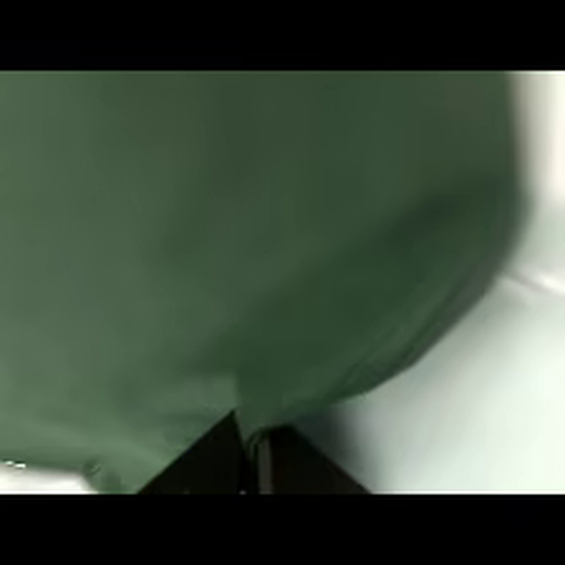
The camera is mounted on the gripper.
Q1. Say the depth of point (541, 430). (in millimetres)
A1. Roughly 192 mm.

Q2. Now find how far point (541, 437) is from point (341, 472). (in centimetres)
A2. Roughly 8.9 cm.

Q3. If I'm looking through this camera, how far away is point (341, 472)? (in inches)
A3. Roughly 5.6 in.

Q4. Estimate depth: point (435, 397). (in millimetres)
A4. Roughly 199 mm.

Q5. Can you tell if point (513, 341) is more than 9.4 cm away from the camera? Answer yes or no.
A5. Yes.

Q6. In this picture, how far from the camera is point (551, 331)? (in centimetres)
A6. Roughly 18.2 cm.

